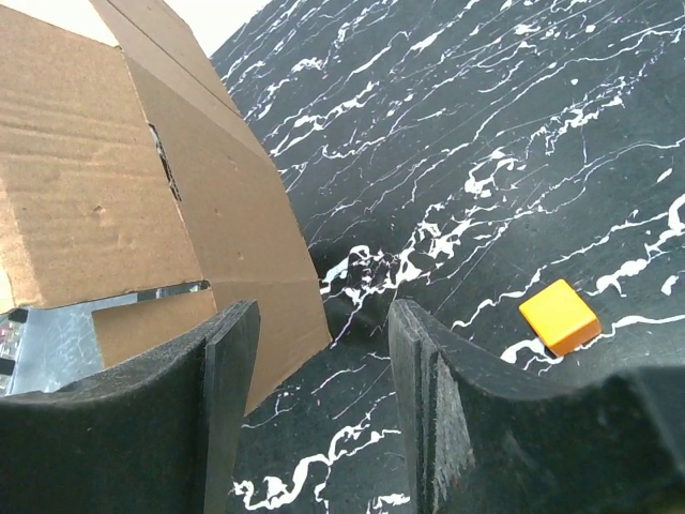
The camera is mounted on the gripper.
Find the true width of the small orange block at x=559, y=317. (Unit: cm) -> 2.9 cm
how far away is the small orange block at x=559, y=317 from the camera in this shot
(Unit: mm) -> 226 mm
